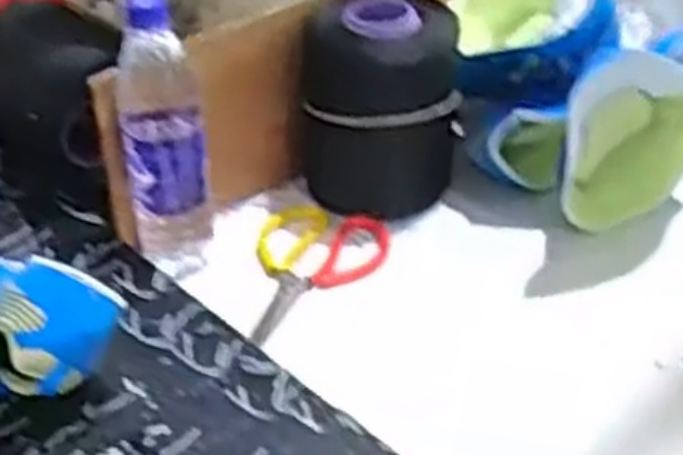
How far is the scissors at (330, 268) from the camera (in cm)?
90.3
